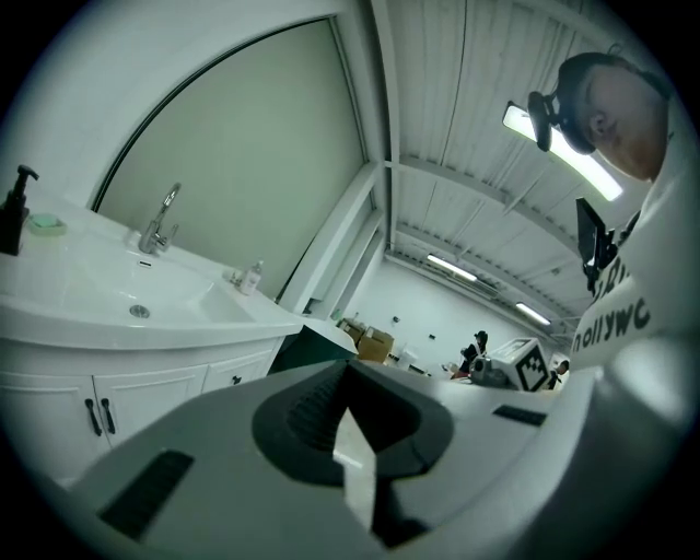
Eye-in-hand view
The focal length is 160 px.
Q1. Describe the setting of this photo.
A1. It is a large indoor room with a bathroom-style sink unit, white walls and a ribbed ceiling with strip lights.

Q2. Distance of pixel (430,357) relative to the spot at (236,376) (centimetres)? No need to be exact.
A2. 452 cm

Q3. Which is the far one, the spot at (236,376) or pixel (278,166)?
A3. Pixel (278,166)

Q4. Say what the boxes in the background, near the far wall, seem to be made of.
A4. Brown cardboard

Q5. What depth does the camera see pixel (428,304) at (centimetres)? No need to be exact.
A5. 410 cm

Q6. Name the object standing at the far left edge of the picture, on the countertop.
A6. It is a dark pump dispenser bottle.

